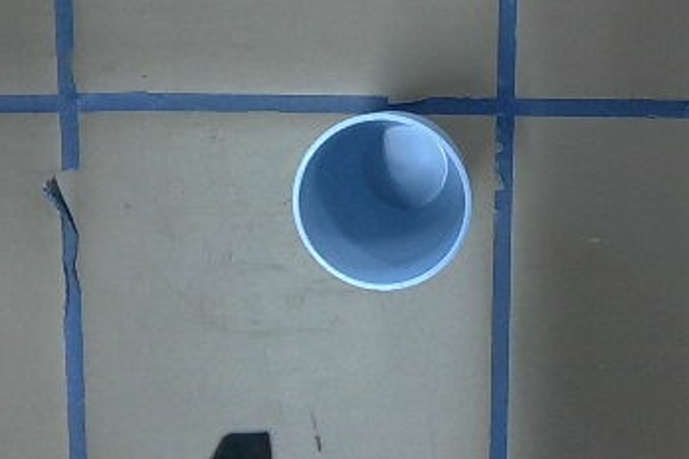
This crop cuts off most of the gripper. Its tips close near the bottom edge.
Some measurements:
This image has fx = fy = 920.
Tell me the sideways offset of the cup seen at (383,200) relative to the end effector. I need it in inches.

2.6 inches left, roughly.

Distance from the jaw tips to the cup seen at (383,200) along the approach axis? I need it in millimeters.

Roughly 348 millimeters.

